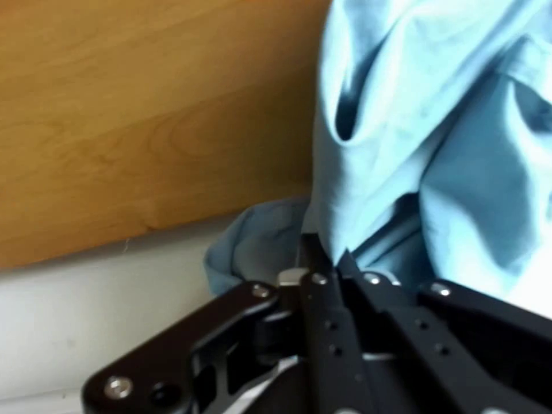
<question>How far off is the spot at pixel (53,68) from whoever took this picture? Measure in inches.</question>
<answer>9.3 in</answer>
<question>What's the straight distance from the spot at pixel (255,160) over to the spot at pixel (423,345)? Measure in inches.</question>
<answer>9.1 in</answer>
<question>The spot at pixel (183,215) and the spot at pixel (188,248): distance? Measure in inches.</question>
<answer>1.8 in</answer>
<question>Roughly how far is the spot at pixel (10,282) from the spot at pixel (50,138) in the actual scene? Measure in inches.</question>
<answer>8.7 in</answer>
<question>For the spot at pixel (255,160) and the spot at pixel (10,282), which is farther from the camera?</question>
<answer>the spot at pixel (10,282)</answer>
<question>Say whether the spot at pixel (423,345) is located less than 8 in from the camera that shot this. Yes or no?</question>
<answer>yes</answer>
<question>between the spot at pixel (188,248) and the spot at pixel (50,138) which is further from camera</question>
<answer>the spot at pixel (188,248)</answer>
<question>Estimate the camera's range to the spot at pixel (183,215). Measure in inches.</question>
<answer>13.8 in</answer>
